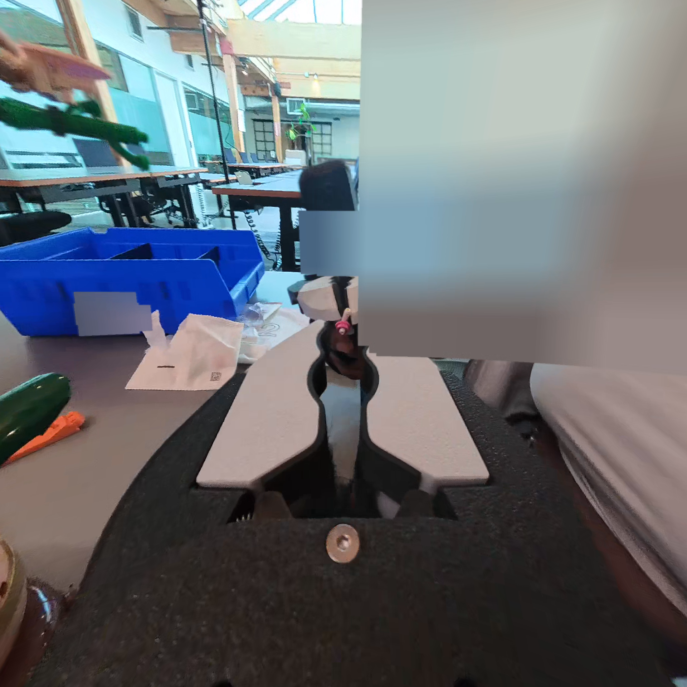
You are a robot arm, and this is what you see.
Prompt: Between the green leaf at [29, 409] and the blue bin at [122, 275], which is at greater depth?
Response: blue bin

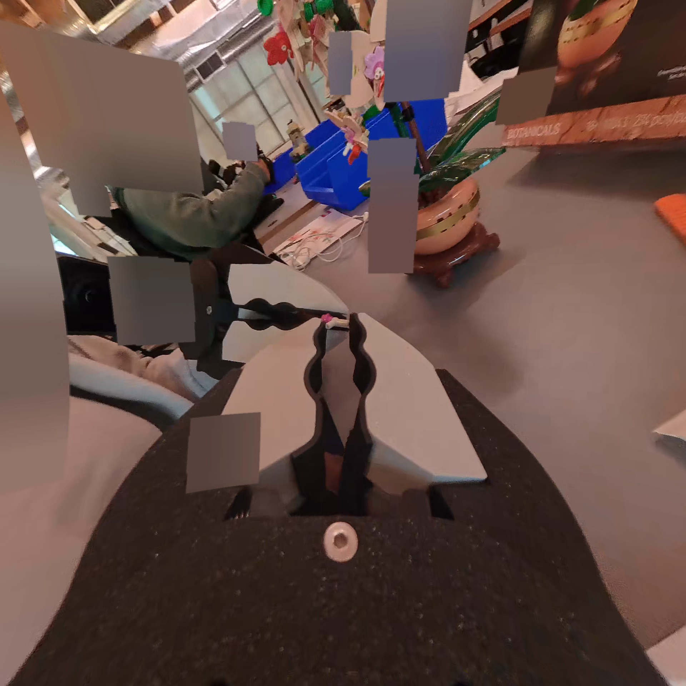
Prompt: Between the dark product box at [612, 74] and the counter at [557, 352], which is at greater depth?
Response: dark product box

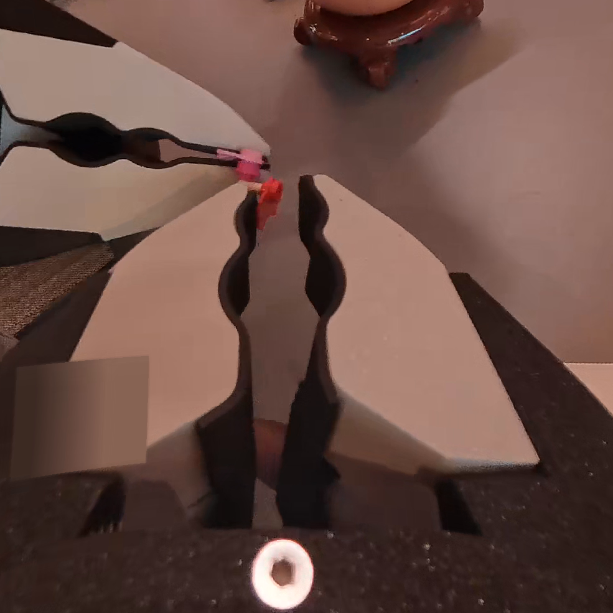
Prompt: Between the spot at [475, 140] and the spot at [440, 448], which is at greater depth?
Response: spot at [475, 140]

